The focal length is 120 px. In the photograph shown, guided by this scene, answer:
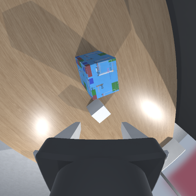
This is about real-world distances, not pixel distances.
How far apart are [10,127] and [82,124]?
25.0cm

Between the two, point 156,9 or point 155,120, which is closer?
point 156,9

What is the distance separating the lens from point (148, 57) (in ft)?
1.298

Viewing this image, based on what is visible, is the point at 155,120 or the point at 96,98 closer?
the point at 96,98

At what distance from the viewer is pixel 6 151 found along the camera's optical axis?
46.34 inches

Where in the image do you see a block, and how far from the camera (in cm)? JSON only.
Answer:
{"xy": [98, 110], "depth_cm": 35.9}

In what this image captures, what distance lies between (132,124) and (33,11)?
560 mm

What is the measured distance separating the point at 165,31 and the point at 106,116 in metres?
0.379

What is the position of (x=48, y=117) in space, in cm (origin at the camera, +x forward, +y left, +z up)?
(36.3, 15.3, -6.0)

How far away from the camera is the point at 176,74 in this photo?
505mm

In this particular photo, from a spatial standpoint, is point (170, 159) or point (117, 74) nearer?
point (117, 74)

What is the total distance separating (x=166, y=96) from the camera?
555 millimetres

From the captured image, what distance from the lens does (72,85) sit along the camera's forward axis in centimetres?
34.4

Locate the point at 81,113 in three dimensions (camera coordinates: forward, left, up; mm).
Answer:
(405, 53, -52)

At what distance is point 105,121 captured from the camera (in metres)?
0.466

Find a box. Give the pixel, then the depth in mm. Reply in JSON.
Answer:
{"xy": [98, 73], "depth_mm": 248}

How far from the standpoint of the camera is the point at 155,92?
504 millimetres

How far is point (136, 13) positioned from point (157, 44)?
141 mm

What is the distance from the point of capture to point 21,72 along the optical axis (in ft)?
0.886
